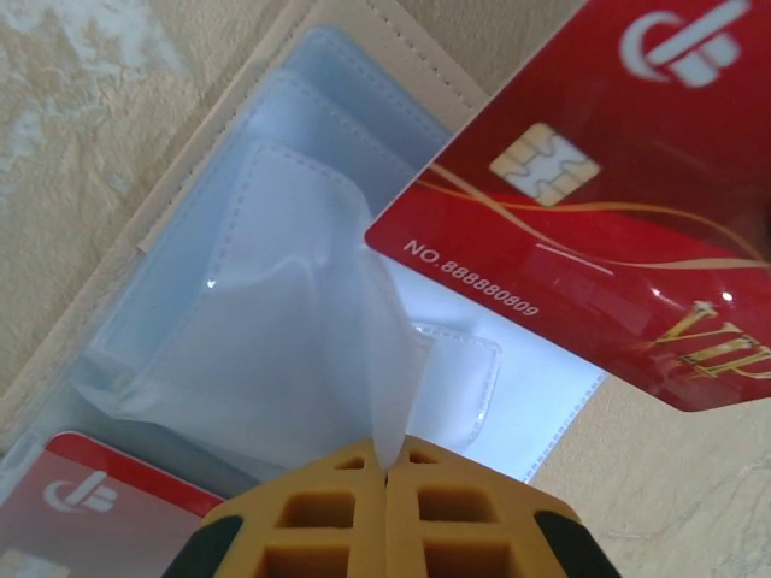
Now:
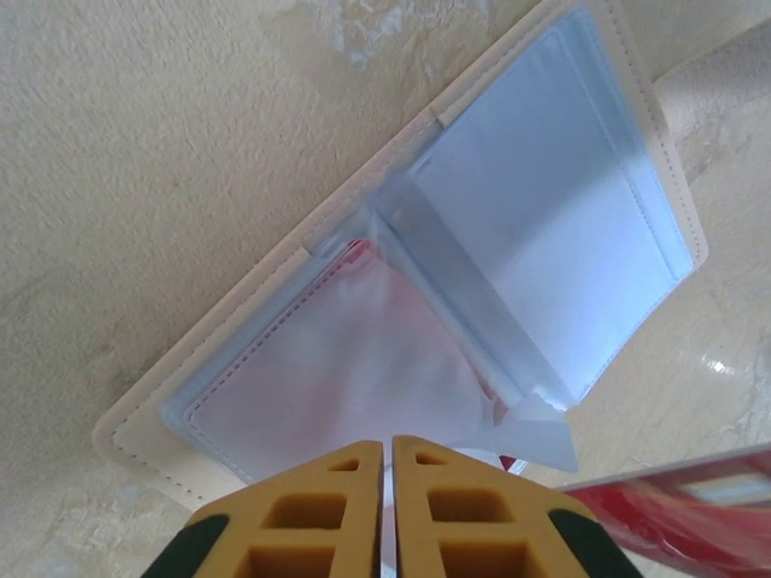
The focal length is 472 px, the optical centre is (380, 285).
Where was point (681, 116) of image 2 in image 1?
hidden
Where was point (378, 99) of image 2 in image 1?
[49, 244]
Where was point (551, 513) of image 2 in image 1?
on the gripper
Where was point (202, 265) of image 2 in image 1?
out of view
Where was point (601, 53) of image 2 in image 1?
[411, 68]
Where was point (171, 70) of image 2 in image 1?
out of view
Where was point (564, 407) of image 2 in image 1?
hidden
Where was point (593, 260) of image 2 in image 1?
[466, 352]
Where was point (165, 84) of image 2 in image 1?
out of view
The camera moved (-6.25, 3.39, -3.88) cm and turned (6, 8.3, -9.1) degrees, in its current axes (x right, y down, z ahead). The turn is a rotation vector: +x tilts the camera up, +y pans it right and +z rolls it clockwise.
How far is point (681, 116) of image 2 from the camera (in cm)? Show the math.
Same point in image 1: hidden, so can't triangulate
Depth by eye ≈ 14.8 cm
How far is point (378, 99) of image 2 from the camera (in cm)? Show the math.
Same point in image 1: (49, 244)
Lens distortion: small
With the camera's turn undone = (49, 244) rotated by (-6, -8.3, 9.1) degrees = (-52, 228)
Disparity in x = -52 - 378 = -430 px
Pixels from centre = -52 - 380 = -432 px
Depth = (focal length * move right - pixels from centre * move ahead) / disparity = (472 * (-6.25) - (-432) * (-3.88)) / (-430) = (-2950 - 1676.16) / (-430) = -4626.16 / (-430) = 10.8 cm
